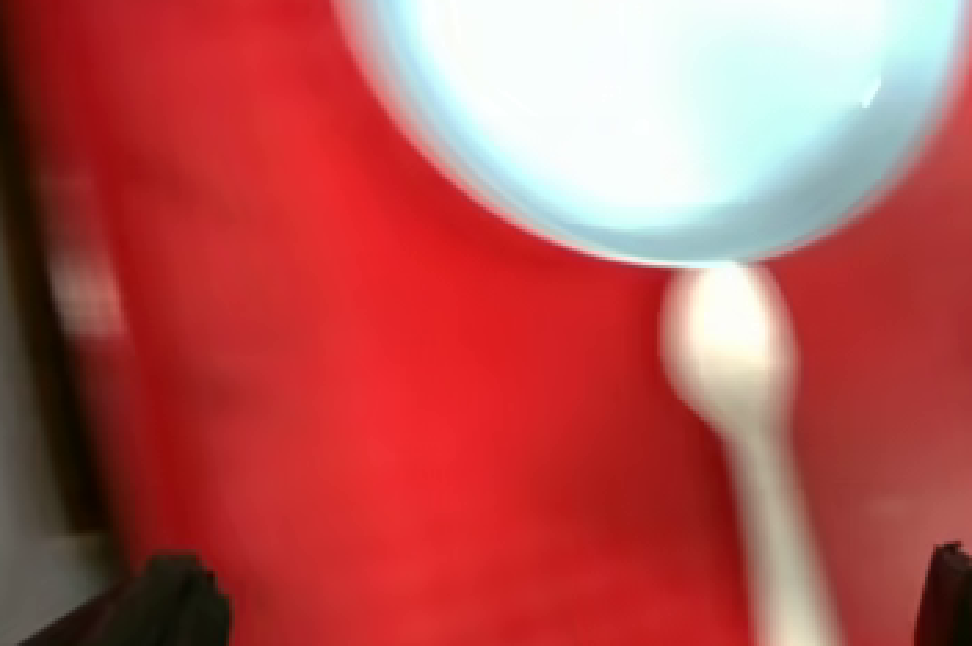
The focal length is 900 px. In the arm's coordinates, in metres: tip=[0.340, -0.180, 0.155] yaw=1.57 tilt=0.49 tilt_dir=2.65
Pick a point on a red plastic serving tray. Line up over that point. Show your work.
Red plastic serving tray: at (401, 432)
Spot straight below the gripper: (429, 382)
Gap right in the image ≈ -0.007 m
Gap up in the image ≈ -0.014 m
Image right, in the arm's axes = (cos(yaw), sin(yaw)) = (cos(1.57), sin(1.57)) = (0.001, 1.000)
Image up, in the arm's axes = (-sin(yaw), cos(yaw)) = (-1.000, 0.001)
Move = gap right · image right + gap up · image up = -0.007 · (0.001, 1.000) + (-0.014) · (-1.000, 0.001) = (0.014, -0.007) m
Target = tip + move = (0.340, -0.180) + (0.014, -0.007) = (0.354, -0.187) m
Distance to move = √(0.014² + (-0.007)²) = 0.016 m
Lined up already (within 0.02 m)? 0.016 < 0.02, so yes
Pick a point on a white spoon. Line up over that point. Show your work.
White spoon: at (727, 335)
Spot straight below the gripper: (429, 382)
Gap right in the image ≈ 0.088 m
Gap up in the image ≈ 0.012 m
Image right, in the arm's axes = (cos(yaw), sin(yaw)) = (cos(1.57), sin(1.57)) = (0.001, 1.000)
Image up, in the arm's axes = (-sin(yaw), cos(yaw)) = (-1.000, 0.001)
Move = gap right · image right + gap up · image up = 0.088 · (0.001, 1.000) + 0.012 · (-1.000, 0.001) = (-0.012, 0.088) m
Target = tip + move = (0.340, -0.180) + (-0.012, 0.088) = (0.328, -0.092) m
Distance to move = √((-0.012)² + 0.088²) = 0.089 m
Lined up already (within 0.02 m)? 0.089 ≥ 0.02, so no
